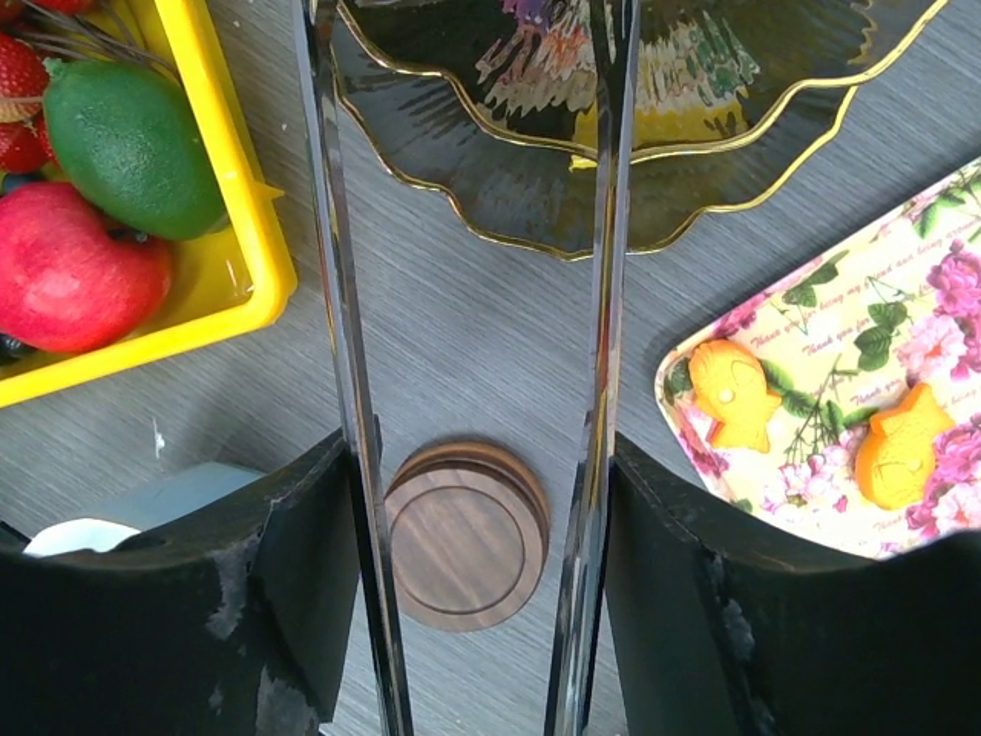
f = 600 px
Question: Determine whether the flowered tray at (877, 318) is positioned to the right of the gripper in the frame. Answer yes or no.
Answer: Yes.

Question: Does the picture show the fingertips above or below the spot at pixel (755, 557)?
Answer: In the picture, the fingertips are above the spot at pixel (755, 557).

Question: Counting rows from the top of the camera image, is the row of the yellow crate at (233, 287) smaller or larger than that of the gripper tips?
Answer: The row number is smaller for the yellow crate at (233, 287).

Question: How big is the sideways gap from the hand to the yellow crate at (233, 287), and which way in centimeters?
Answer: It comes to 13.5 cm to the left.

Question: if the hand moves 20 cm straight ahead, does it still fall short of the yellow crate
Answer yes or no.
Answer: No.

